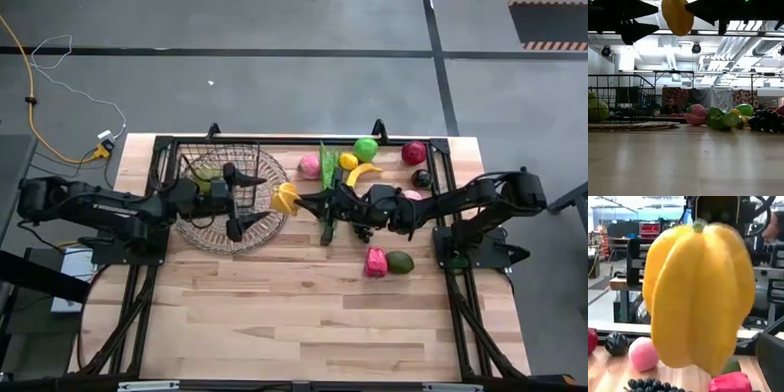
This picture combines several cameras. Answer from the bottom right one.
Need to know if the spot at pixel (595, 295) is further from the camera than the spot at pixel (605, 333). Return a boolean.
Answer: True
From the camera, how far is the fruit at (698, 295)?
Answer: It's 0.12 meters away.
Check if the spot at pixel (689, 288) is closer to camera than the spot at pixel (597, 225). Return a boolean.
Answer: True
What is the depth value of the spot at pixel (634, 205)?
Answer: Around 5.31 meters.
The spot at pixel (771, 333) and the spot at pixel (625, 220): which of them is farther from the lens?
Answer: The spot at pixel (625, 220) is deeper.
